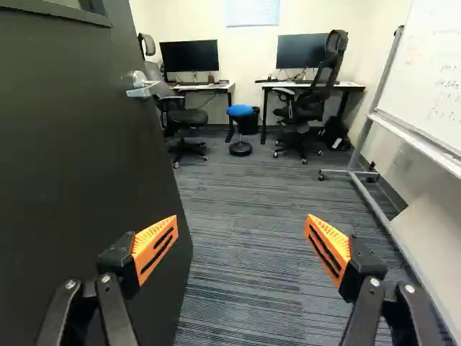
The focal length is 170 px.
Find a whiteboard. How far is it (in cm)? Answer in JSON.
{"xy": [421, 93], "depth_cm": 92.8}
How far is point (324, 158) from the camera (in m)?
2.167
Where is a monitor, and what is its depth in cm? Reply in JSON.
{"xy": [186, 55], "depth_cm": 236.1}
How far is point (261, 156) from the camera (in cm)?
225.6
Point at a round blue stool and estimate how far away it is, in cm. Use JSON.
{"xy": [240, 113], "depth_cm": 191.5}
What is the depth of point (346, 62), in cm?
229.6
